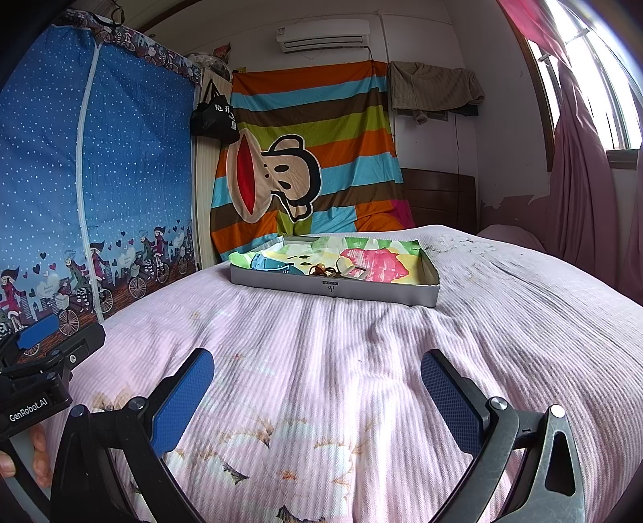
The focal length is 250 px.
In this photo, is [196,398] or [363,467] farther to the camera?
[363,467]

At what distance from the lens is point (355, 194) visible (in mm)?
1538

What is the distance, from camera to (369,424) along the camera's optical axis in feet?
0.522

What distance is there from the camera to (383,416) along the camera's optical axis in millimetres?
167

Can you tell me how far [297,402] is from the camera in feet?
0.569

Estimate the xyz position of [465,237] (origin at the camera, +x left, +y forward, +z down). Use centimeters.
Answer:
(-39.7, 57.4, -11.4)

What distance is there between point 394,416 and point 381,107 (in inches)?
78.40

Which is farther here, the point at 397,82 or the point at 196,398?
the point at 397,82

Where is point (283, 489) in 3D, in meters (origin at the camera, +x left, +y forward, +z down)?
(0.020, 0.104, 0.121)

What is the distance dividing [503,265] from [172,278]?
1.280 metres

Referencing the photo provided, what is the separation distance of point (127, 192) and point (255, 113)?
121.1 cm

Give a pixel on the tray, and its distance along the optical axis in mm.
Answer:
[333, 287], 363 mm

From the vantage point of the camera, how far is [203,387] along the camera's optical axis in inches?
3.72

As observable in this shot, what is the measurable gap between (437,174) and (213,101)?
1.625 m

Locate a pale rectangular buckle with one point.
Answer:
(357,273)

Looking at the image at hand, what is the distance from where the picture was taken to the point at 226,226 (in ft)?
4.868

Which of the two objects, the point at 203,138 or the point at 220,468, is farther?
the point at 203,138

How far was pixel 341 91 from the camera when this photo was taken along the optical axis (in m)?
1.498

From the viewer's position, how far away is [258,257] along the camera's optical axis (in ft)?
1.359
